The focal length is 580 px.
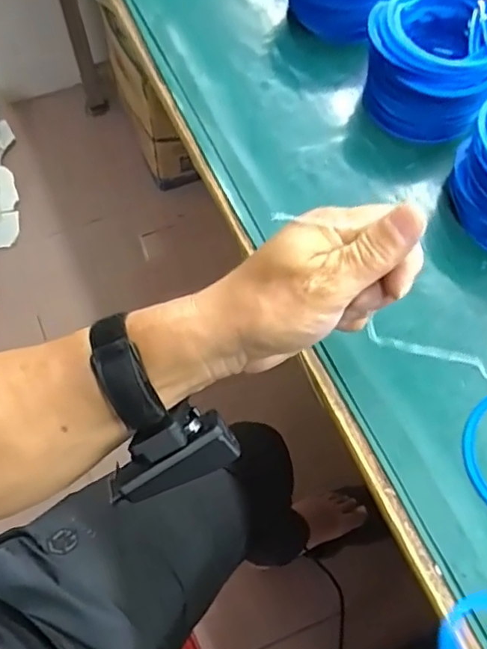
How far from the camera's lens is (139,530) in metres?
0.52

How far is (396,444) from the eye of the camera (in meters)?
0.36

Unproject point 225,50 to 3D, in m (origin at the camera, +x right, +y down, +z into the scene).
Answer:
(-0.016, -0.238, 0.541)

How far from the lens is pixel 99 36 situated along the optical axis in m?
1.38

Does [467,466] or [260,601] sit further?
[260,601]

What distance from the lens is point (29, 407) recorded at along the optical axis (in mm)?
312

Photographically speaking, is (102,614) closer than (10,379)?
No

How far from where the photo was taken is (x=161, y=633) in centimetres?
49.0

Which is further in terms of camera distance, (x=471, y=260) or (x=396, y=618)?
(x=396, y=618)

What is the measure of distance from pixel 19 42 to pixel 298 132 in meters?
1.25

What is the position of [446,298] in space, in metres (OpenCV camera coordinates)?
(0.144, -0.017, 0.418)

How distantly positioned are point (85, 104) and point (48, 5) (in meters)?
0.21

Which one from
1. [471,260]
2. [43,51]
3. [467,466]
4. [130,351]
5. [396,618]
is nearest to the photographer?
[130,351]

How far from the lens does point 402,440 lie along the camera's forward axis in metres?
0.36

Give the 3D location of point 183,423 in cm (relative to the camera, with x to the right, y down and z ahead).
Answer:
(-3.4, 5.7, 32.5)

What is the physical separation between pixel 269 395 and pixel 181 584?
47.7cm

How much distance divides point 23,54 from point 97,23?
282mm

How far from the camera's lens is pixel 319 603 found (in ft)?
3.24

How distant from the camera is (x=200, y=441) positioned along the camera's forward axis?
325mm

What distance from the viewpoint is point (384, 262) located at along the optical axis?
0.29m

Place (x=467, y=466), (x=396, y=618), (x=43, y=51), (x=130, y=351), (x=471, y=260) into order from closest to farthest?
(x=130, y=351) → (x=467, y=466) → (x=471, y=260) → (x=396, y=618) → (x=43, y=51)

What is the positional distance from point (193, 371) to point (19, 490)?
126 mm

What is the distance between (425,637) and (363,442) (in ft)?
2.52
